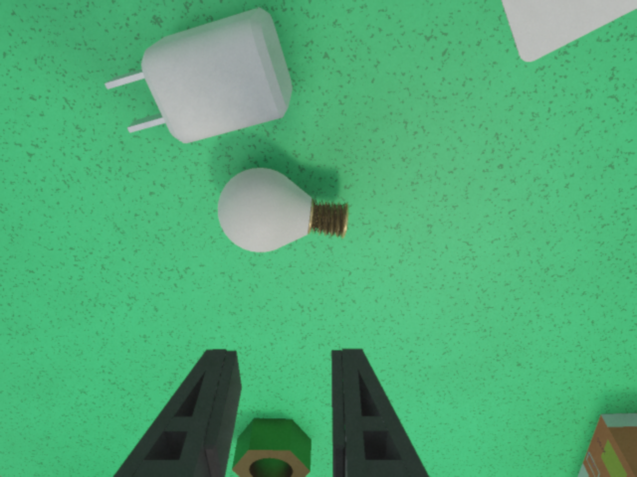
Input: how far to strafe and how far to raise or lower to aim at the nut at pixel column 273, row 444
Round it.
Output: 1cm to the left; 11cm down
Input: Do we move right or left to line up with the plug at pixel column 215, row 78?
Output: left
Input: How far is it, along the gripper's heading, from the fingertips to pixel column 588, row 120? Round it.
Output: approx. 7cm
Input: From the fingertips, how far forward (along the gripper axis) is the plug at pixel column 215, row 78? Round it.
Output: approx. 4cm
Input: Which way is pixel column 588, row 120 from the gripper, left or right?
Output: right
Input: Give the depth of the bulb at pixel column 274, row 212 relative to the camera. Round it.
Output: approx. 14cm
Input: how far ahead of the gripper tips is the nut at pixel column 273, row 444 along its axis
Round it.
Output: approx. 6cm
